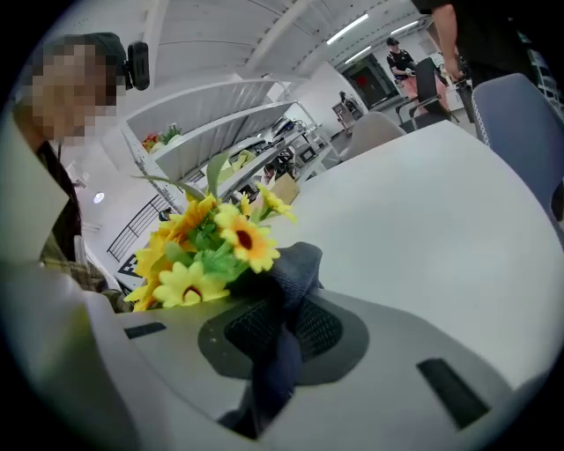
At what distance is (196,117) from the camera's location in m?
1.021

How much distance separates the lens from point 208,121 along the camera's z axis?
1247 mm

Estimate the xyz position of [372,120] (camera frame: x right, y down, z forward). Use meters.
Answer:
(0.563, -0.661, 0.660)

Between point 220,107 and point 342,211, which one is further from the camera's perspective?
point 220,107

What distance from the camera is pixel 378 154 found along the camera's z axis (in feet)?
0.895

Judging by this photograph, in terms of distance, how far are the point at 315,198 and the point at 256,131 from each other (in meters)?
1.848

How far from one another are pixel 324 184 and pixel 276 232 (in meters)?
0.194

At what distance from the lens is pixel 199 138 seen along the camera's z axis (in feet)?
2.598

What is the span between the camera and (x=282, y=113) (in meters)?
1.679

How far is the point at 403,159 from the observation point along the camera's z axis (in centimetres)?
19.4

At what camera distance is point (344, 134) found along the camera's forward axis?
4.386 m

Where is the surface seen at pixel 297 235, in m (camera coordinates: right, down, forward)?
(0.022, 0.030, 0.265)

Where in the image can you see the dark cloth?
(295, 263)

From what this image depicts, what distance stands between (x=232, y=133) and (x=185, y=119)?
1.644 ft

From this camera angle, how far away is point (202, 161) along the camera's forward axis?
1197 mm

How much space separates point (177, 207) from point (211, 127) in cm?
75.9

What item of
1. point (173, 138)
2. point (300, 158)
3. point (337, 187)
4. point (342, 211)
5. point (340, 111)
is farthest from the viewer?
point (340, 111)

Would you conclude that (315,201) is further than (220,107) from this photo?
No
